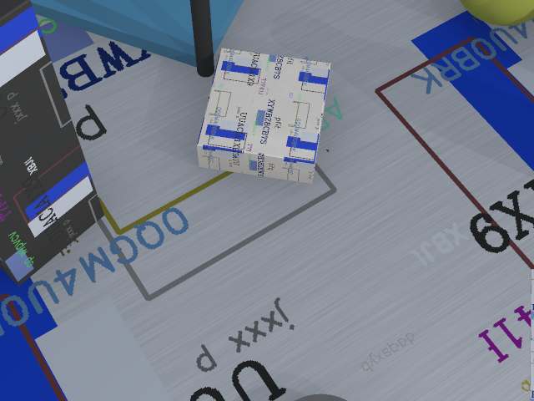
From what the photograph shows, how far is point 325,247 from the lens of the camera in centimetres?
52.9

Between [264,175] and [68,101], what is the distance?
0.152 meters

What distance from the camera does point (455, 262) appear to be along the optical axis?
52.5 centimetres

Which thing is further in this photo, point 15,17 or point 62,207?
point 62,207

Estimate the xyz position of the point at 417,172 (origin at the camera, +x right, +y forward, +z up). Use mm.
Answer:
(102, 557, 19)

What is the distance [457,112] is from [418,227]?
9.8cm

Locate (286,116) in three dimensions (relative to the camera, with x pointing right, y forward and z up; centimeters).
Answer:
(1.3, 54.3, 5.5)

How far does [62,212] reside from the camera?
49.5 cm

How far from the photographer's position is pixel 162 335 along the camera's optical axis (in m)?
0.499

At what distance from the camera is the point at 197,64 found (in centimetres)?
58.5

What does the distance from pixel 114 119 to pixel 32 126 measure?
0.513ft

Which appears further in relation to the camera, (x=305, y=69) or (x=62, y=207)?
(x=305, y=69)

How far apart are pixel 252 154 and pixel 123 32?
0.148m

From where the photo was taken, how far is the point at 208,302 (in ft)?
1.673

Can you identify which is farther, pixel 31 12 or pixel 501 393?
pixel 501 393

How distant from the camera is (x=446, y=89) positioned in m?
0.590

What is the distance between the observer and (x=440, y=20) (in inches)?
24.48
